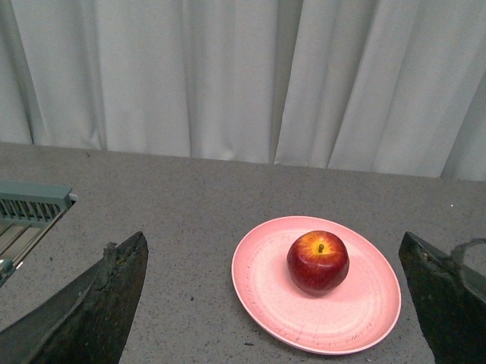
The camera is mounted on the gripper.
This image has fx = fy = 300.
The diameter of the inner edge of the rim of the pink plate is 8 inches.
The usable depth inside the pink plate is 1 inch.
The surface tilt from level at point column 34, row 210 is 90 degrees.
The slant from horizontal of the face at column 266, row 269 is 5 degrees.
